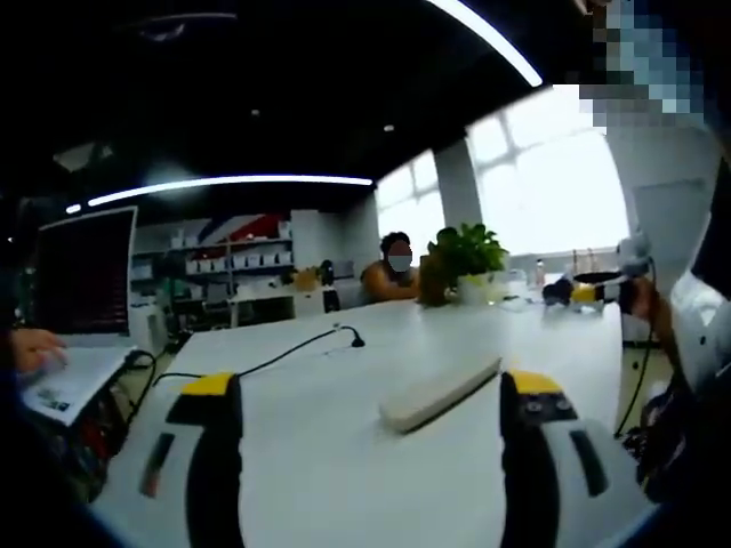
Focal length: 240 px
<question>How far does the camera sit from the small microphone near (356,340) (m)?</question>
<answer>0.620 metres.</answer>
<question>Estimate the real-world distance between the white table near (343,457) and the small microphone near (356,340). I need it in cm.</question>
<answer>About 41.4 centimetres.</answer>
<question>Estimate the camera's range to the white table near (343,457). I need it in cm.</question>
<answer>20.7 centimetres or so.</answer>
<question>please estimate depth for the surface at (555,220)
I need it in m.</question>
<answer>That's 1.935 metres.</answer>
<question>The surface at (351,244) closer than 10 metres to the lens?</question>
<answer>Yes.</answer>
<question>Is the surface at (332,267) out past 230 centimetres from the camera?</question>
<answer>Yes.</answer>
